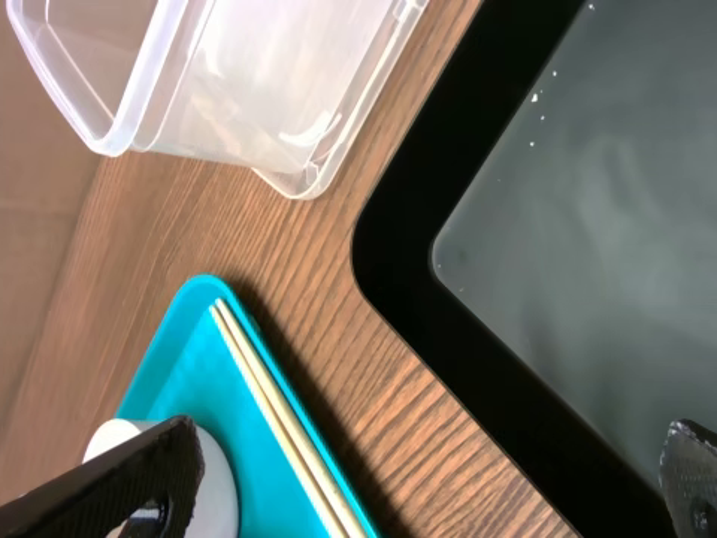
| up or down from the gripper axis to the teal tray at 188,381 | down |
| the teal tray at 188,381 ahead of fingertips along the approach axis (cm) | 20 |
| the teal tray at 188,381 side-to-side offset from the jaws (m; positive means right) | -0.17 |
